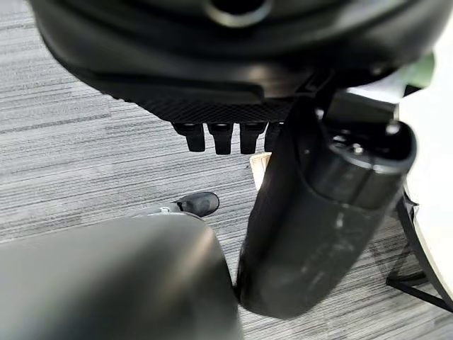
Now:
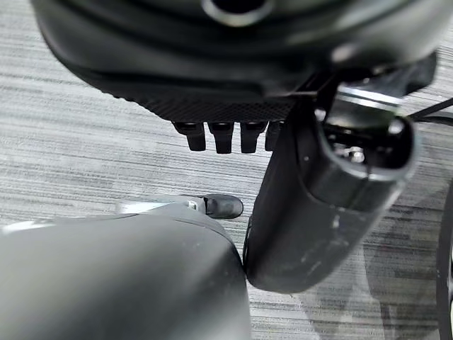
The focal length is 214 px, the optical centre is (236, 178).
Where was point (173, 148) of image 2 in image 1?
[131, 164]
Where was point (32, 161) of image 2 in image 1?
out of view
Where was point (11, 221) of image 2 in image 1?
out of view
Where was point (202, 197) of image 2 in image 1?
[175, 202]
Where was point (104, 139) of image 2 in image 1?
[56, 178]
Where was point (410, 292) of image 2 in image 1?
[388, 224]
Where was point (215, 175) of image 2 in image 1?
[182, 177]
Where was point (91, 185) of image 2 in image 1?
[59, 227]
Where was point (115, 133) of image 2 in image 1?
[65, 168]
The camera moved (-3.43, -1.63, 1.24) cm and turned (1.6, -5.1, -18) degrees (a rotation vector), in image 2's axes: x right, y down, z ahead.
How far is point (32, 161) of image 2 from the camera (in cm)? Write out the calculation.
Same point in image 1: out of view, so can't triangulate
Depth by eye ≈ 57.6 cm
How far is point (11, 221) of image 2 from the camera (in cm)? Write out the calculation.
Same point in image 1: out of view, so can't triangulate
Depth by eye ≈ 56.1 cm
